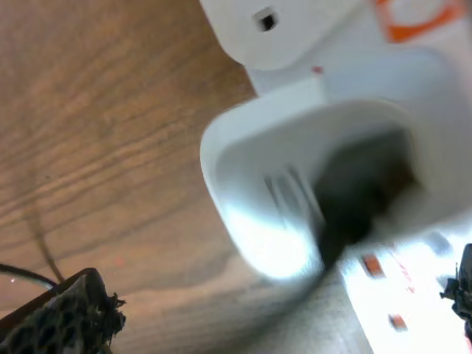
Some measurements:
**Along the gripper's forward direction, how far do the fingertips have left to the plug at pixel 275,7 in centimeters? Return JSON.**
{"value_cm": 4.0}

**Looking at the wrist camera feed, what's the up/down separation between the plug at pixel 275,7 and the gripper's pointing line in centimeters? Return JSON. Positive means up.**
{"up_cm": 6.9}

**Give me the side offset to the plug at pixel 275,7, measured from the fingertips. Answer in centimeters. Return JSON. Count right as positive.**
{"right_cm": 0.2}

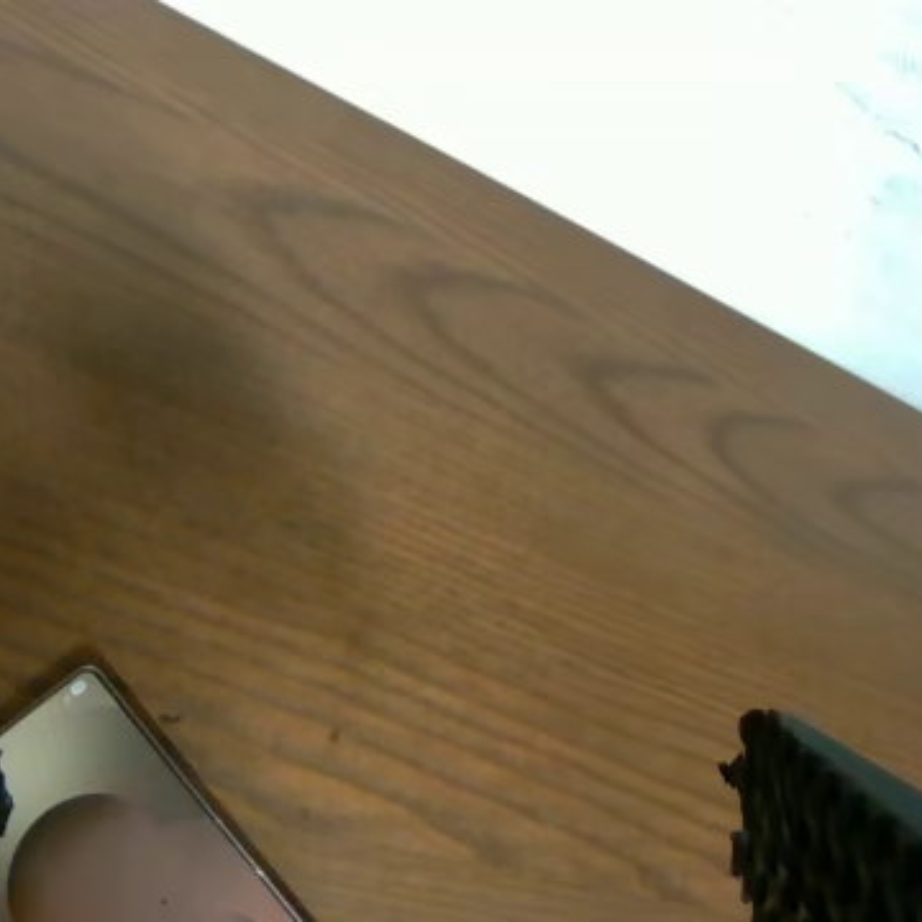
**Along the gripper's forward direction, how far do the fingertips have left to the phone at pixel 119,849 in centimeters? Return JSON.**
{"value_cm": 11.1}

**Looking at the wrist camera feed, what's the up/down separation between the phone at pixel 119,849 and the gripper's pointing line in centimeters? Return JSON. Use signs: + is up.**
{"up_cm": -15.3}

**Give me the side offset to the phone at pixel 119,849, measured from the fingertips. Answer in centimeters. Return JSON. Count right as positive.**
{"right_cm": -8.6}

